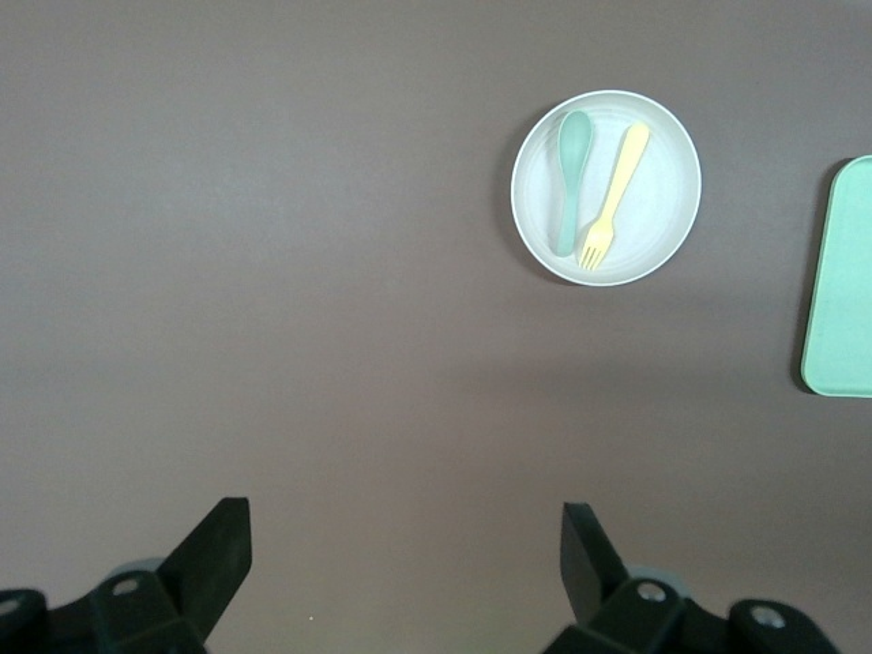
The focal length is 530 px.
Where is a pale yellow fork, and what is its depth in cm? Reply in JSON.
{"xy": [613, 198], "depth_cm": 56.5}
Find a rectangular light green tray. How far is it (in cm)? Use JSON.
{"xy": [841, 278], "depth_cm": 58.5}
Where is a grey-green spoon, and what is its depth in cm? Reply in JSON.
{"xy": [570, 180], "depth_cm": 55.9}
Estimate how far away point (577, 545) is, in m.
0.133
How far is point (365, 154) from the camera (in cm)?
56.2
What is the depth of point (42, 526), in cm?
63.2
